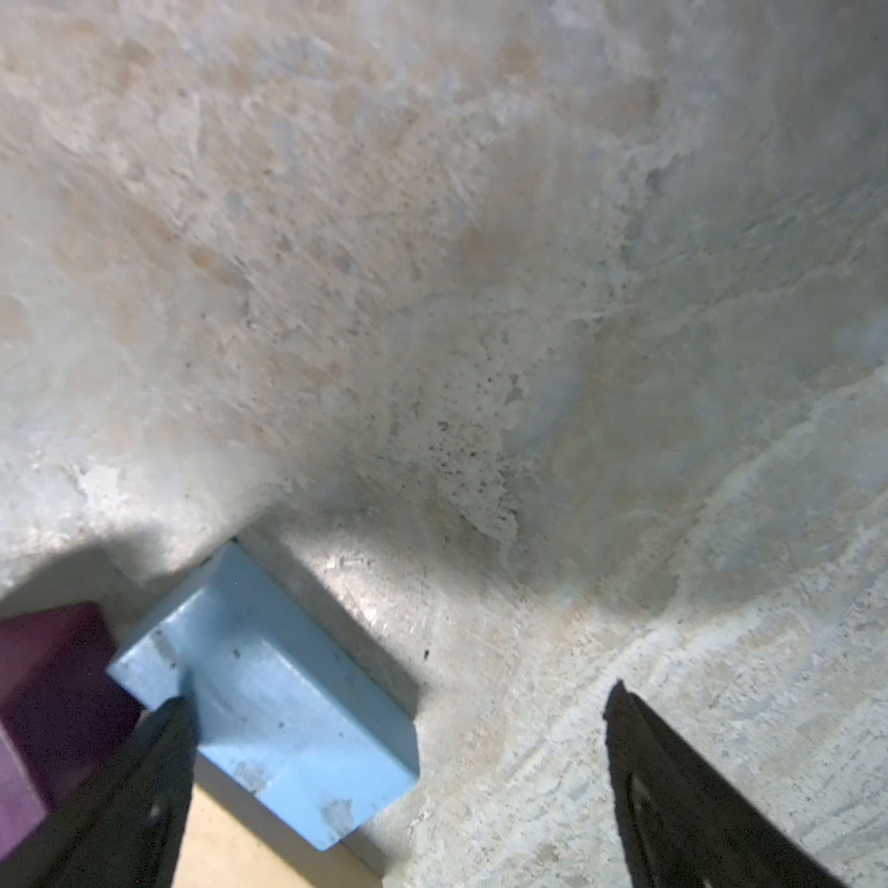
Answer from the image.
<question>Next target the light sky-blue matte brick at column 305, row 732: what gripper-frame move gets the fingertips there in millimeters?</question>
<answer>Left: 17 millimetres, down: 6 millimetres, forward: 2 millimetres.</answer>
<question>I need to know whether the purple cube is less than 30 millimetres from the hand's fingertips.</question>
<answer>No.</answer>
